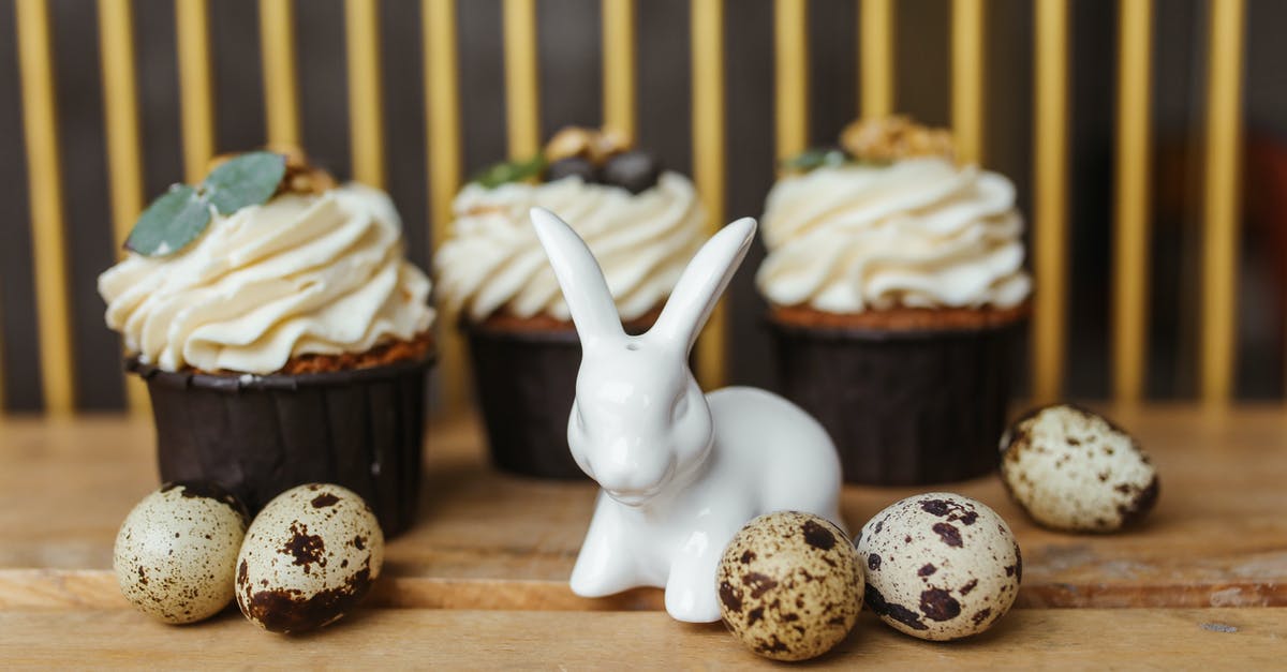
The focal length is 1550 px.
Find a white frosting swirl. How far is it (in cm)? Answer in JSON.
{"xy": [272, 287], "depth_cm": 31.2}
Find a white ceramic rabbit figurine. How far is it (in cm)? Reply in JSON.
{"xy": [675, 436], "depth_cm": 27.6}
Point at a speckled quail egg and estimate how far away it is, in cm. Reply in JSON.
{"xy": [1076, 471], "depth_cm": 31.5}
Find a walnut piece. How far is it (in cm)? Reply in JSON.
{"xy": [895, 139], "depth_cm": 38.2}
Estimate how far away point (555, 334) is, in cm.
37.0
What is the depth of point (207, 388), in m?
0.31
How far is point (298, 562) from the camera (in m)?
0.28
